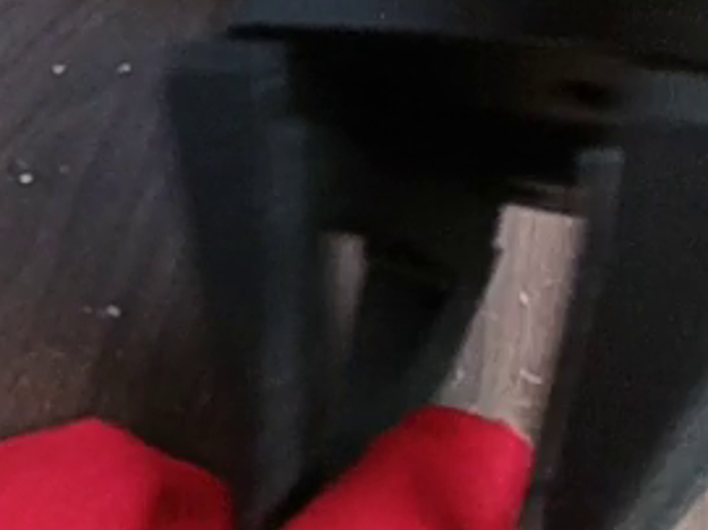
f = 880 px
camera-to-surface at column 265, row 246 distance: 101 mm
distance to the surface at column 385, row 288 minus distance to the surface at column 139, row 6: -65 mm
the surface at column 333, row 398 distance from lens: 118 mm
